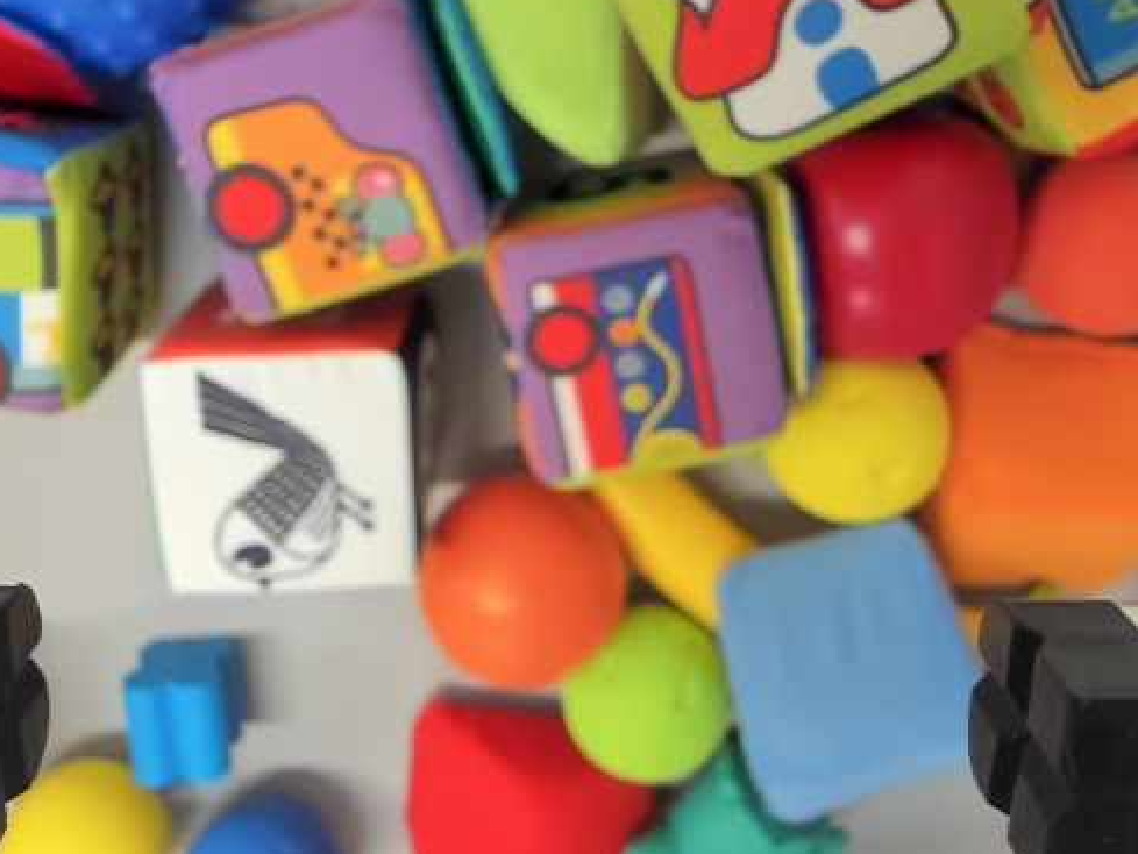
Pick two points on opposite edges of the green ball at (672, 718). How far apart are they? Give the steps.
Real span ~ 5.2 cm
Edges: (598, 650), (713, 756)
Apparent span = sqrt((713 - 598)**2 + (756 - 650)**2) = 156 px
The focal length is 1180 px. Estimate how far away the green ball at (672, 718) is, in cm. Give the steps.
Distance from the camera = focal length * real span / apparent span = 1180 * 5.2 / 156 = 39.3 cm
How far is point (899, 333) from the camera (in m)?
0.357
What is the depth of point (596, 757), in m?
0.410
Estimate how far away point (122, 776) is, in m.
0.448
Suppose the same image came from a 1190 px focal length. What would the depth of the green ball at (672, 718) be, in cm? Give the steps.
Distance from the camera = focal length * real span / apparent span = 1190 * 5.2 / 156 = 39.7 cm
